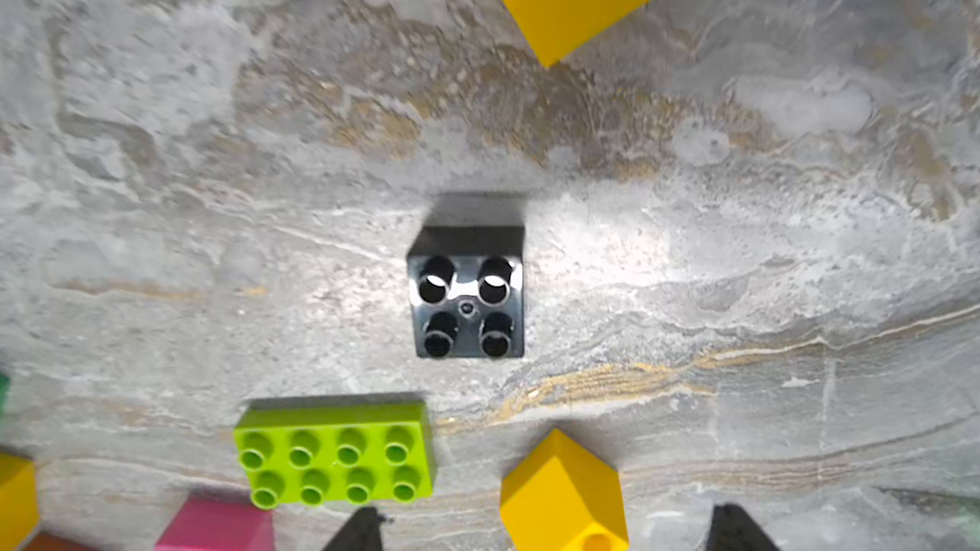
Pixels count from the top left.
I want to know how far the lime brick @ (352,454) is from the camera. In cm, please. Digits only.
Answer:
17.4
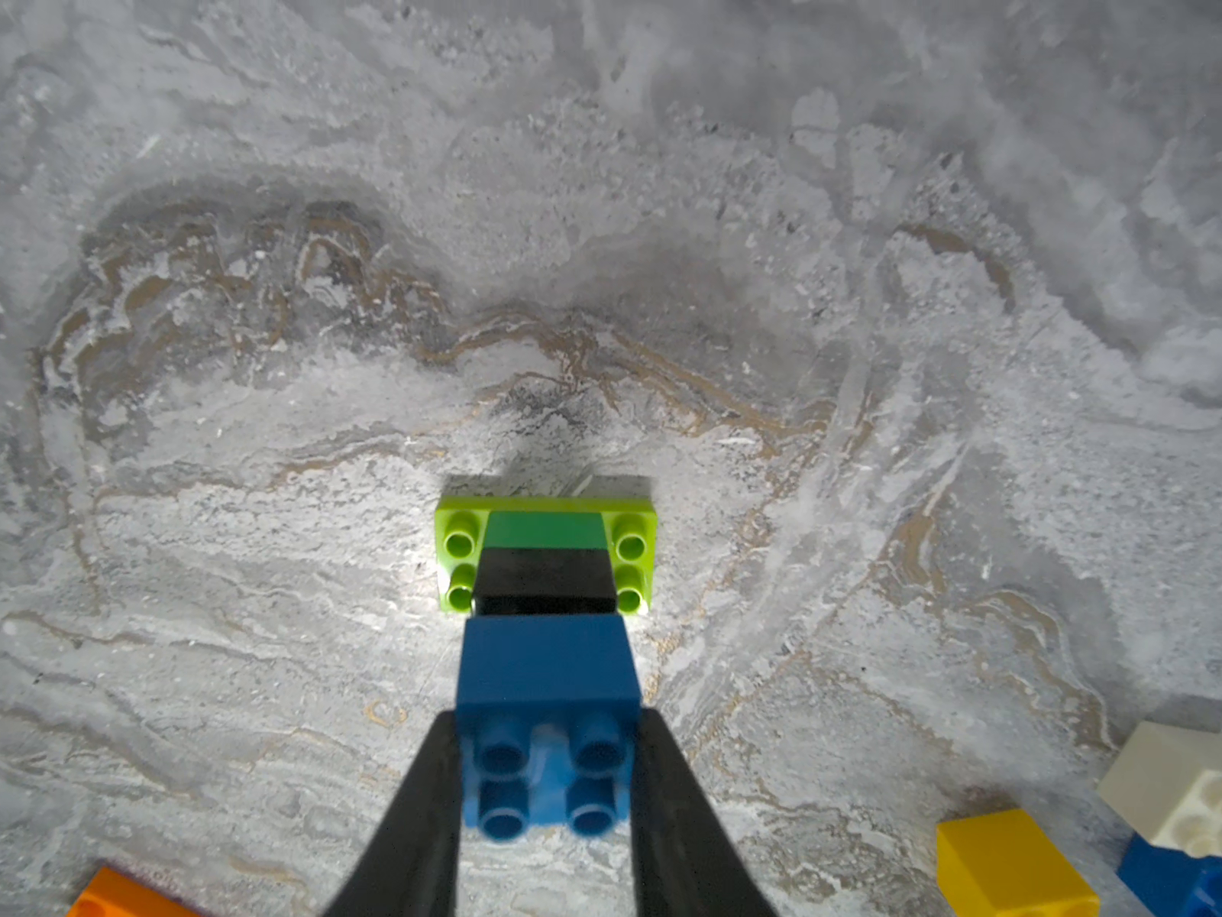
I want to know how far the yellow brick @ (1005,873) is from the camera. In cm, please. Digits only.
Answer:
17.6
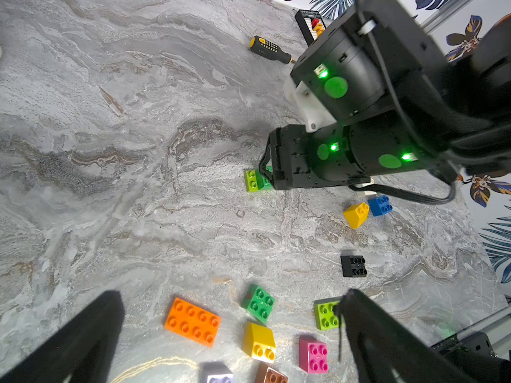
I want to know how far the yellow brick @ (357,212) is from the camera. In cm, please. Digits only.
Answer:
41.9
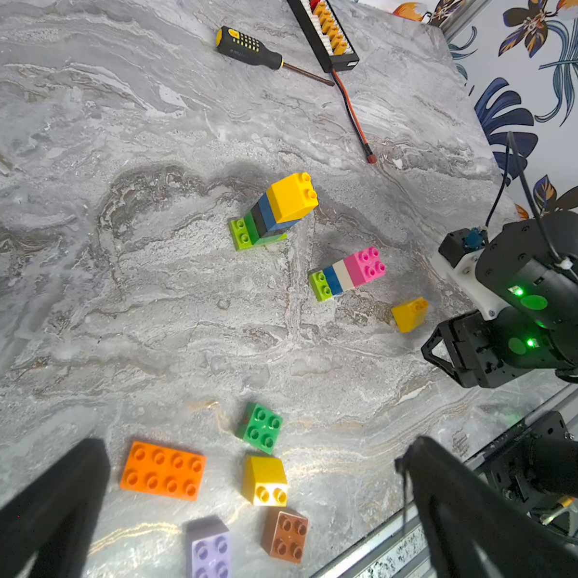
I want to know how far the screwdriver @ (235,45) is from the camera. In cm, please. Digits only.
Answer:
41.1
